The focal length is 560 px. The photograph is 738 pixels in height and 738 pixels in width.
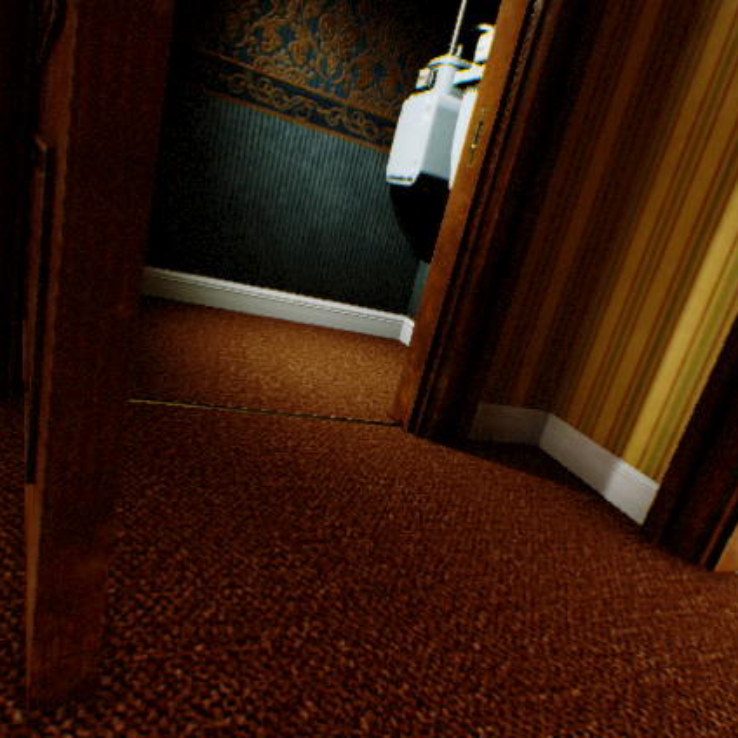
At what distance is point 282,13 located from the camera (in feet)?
9.97

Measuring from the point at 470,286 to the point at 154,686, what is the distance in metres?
1.53

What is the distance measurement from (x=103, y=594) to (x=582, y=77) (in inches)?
75.4

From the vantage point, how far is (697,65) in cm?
191

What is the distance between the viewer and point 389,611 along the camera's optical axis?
1.12 metres

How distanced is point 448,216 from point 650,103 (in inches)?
32.5

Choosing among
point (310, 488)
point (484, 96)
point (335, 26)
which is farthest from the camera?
point (335, 26)

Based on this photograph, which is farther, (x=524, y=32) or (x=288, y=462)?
(x=524, y=32)

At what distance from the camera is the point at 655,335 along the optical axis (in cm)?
190

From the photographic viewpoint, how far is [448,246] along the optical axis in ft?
6.71

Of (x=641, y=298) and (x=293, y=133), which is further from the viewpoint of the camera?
(x=293, y=133)

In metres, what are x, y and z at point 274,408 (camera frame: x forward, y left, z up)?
(2.06, 0.34, -0.15)

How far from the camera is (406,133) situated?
123 inches

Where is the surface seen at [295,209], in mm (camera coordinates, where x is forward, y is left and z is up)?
(3366, 420, 920)

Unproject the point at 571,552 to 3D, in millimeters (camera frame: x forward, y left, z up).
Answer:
(1529, -583, -528)

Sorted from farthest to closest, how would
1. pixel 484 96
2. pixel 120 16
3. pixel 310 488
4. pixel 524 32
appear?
1. pixel 484 96
2. pixel 524 32
3. pixel 310 488
4. pixel 120 16

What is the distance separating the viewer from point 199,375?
7.24 feet

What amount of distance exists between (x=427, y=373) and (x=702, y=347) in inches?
36.4

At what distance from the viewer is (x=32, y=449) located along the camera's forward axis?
0.84m

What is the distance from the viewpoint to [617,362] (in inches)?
80.1

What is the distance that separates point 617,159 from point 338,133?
1756mm

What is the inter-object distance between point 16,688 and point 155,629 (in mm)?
206
